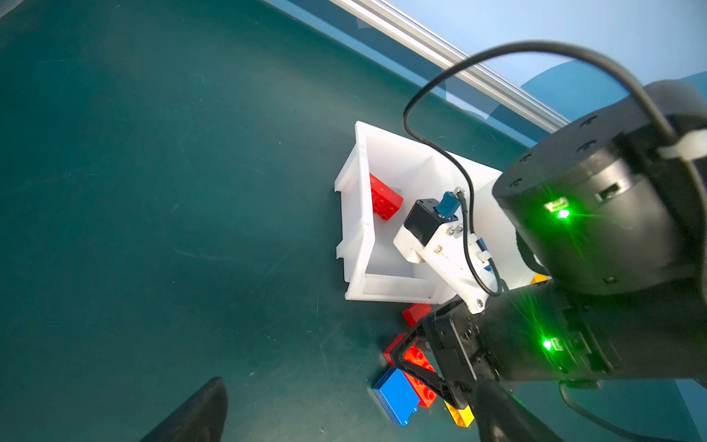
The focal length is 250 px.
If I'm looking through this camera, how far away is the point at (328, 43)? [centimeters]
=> 43.8
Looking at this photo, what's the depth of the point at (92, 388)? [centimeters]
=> 17.4
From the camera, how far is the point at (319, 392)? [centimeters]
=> 23.1
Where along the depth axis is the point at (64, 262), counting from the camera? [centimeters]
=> 19.3
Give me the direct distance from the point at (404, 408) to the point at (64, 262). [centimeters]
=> 31.2
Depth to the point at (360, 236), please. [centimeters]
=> 23.4
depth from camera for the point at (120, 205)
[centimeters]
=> 22.2
